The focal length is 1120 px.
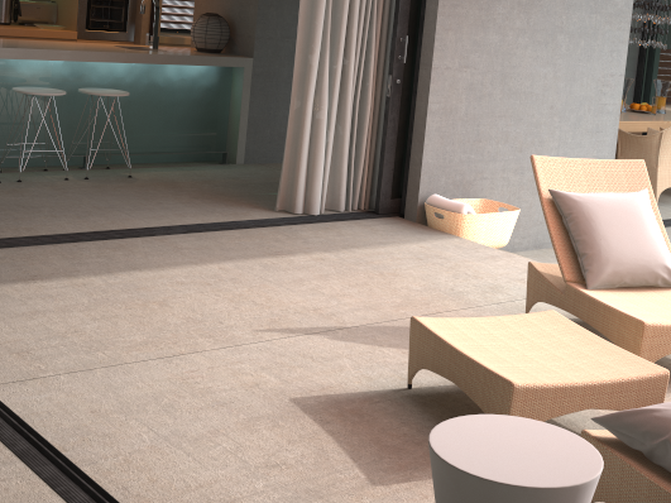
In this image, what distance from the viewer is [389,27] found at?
25.5ft

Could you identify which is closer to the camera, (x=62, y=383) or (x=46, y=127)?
(x=62, y=383)

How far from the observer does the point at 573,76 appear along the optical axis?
8565 millimetres

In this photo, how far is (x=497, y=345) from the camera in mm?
4406

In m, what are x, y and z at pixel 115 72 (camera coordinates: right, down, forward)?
(-1.72, -1.39, 8.69)

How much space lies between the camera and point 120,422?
161 inches

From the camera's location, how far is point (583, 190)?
5730 millimetres

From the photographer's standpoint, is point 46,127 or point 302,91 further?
point 46,127

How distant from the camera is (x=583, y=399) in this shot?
407 cm

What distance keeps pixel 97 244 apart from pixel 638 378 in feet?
11.2

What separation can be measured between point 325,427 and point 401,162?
13.1ft

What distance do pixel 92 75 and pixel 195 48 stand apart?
1.36 m

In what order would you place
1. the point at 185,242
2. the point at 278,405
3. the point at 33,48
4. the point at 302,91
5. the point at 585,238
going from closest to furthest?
the point at 278,405
the point at 585,238
the point at 185,242
the point at 302,91
the point at 33,48

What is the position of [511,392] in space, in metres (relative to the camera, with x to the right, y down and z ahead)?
(0.61, 0.48, 3.94)

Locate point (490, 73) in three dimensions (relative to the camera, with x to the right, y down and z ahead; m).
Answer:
(1.13, -1.28, 7.98)

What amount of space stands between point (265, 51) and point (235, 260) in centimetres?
340

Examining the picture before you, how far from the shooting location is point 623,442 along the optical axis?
353 cm

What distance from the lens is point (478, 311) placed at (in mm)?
5833

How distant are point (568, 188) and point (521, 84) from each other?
268cm

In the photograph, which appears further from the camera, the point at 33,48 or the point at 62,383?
the point at 33,48

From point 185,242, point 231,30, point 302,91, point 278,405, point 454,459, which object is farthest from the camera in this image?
point 231,30

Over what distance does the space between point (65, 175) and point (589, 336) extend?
485 centimetres

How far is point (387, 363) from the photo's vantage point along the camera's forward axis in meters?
4.93
